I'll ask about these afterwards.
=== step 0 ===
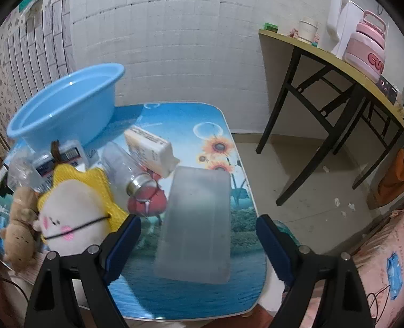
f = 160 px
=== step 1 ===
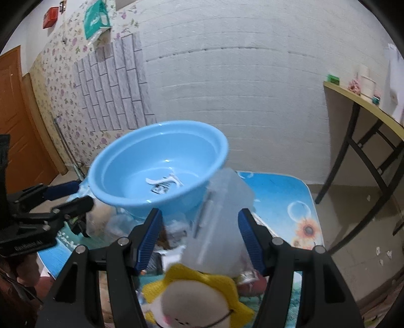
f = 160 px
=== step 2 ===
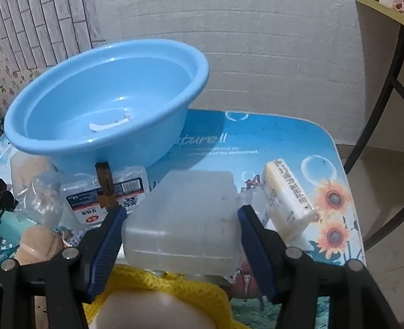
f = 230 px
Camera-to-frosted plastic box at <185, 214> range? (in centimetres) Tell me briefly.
Its depth is about 12 cm.

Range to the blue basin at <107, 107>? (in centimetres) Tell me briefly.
Depth: 34 cm.

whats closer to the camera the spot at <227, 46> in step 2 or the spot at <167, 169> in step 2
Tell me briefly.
the spot at <167, 169> in step 2

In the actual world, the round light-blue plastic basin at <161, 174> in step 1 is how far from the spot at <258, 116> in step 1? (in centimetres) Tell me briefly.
57 cm

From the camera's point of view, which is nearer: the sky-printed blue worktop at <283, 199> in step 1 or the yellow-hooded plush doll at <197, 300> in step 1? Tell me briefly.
Should be the yellow-hooded plush doll.

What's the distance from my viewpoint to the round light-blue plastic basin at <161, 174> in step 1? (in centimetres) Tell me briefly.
35 cm from the camera.

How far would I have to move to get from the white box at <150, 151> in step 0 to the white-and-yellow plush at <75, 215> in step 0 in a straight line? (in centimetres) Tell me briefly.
Just about 10 cm.

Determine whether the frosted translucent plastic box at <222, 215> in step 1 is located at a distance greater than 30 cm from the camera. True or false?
False.

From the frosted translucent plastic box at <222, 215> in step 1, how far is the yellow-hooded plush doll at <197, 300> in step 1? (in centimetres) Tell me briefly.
9 cm or so.

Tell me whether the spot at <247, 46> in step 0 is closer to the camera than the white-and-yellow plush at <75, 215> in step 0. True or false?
False.

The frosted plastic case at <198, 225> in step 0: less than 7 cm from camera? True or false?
False.

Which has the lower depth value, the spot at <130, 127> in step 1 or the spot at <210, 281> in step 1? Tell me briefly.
The spot at <210, 281> in step 1.

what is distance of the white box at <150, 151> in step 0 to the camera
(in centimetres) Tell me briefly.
Around 17 cm.

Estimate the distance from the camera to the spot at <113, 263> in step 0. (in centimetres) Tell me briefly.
That's 6 cm.

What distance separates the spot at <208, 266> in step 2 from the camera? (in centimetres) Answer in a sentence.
The camera is 11 cm from the spot at <208, 266> in step 2.

